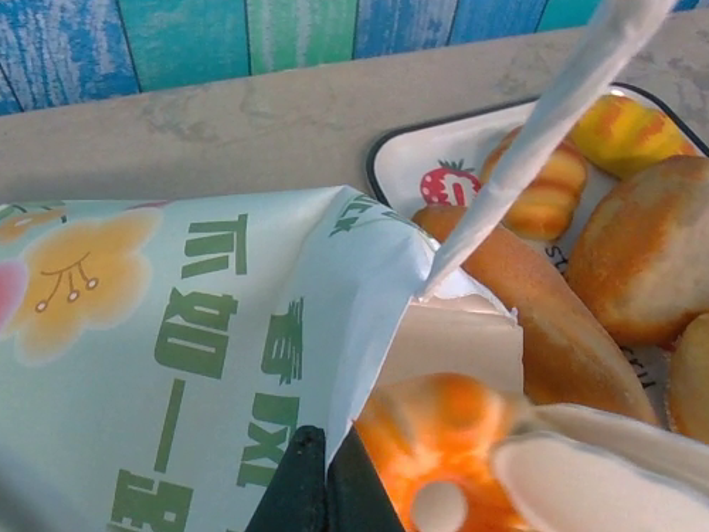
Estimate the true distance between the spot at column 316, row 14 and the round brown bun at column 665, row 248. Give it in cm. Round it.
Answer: about 32 centimeters
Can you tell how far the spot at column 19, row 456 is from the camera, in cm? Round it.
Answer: about 21 centimeters
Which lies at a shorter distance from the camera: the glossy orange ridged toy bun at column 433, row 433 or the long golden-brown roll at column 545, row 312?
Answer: the glossy orange ridged toy bun
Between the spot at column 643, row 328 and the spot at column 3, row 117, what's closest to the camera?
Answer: the spot at column 643, row 328
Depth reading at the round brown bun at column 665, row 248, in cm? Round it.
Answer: about 32 centimeters
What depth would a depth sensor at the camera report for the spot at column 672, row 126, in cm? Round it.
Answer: about 42 centimeters
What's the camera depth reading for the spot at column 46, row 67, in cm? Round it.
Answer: about 41 centimeters
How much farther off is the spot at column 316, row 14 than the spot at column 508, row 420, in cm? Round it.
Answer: about 30 centimeters
